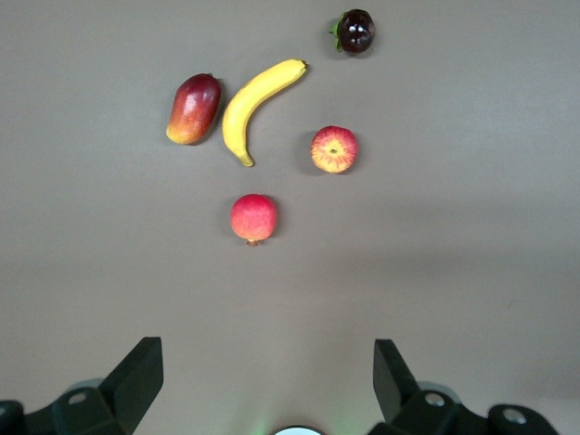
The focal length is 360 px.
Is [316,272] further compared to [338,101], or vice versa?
[316,272]

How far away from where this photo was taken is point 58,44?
612 mm

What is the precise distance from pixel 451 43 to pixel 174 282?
631 mm

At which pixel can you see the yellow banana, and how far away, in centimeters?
(255, 101), 57.6 centimeters

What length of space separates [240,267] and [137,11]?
1.534 feet

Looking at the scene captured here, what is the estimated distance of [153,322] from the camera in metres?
0.686

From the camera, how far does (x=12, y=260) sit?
680mm

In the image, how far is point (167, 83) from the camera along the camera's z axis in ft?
2.012

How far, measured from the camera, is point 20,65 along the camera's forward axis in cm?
62.1

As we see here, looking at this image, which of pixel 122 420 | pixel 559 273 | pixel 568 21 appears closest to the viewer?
pixel 122 420

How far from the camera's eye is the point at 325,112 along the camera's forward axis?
0.606 meters

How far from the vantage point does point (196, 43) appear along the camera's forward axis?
1.969ft

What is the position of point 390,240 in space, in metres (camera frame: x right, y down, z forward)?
(0.177, 0.041, 0.634)

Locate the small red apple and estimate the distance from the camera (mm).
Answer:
(334,148), 553 mm

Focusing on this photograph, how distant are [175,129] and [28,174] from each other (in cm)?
30.9

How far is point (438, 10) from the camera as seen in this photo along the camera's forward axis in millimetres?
570

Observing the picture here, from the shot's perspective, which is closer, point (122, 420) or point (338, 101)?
point (122, 420)

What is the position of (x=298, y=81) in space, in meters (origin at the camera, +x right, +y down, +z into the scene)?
(0.014, -0.227, 0.601)

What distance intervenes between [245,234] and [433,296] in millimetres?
357
